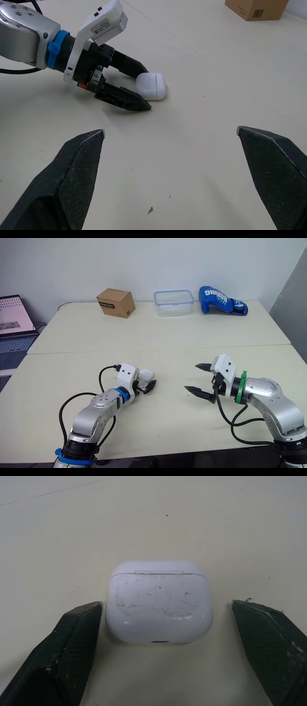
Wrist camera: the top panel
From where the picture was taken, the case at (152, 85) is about 28.0 cm away.
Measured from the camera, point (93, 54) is 24.1 cm away.
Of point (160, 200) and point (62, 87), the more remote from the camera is point (62, 87).
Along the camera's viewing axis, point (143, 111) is 27.2 cm out.
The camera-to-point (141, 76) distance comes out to 29.0 cm.
